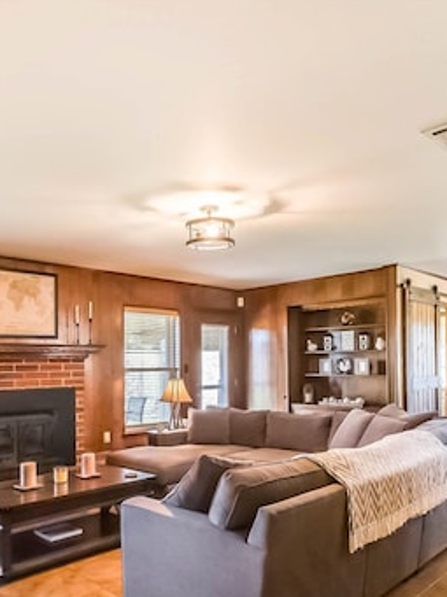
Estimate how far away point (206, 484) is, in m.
2.316
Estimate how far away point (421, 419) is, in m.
3.938
